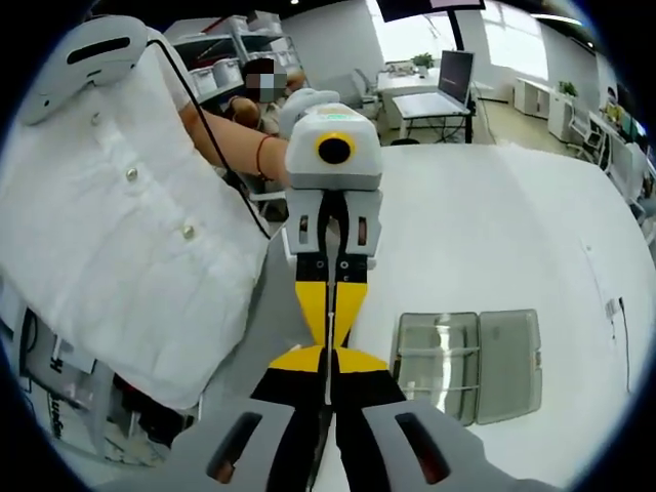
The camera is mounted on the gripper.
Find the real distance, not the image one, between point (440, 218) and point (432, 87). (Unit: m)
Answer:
roughly 1.905m
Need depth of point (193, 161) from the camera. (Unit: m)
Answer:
roughly 0.202m
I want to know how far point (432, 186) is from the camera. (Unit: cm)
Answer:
roughly 50.3cm
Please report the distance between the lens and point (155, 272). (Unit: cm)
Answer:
roughly 14.5cm
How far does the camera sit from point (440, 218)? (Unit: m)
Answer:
roughly 0.428m
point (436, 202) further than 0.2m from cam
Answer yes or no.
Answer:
yes
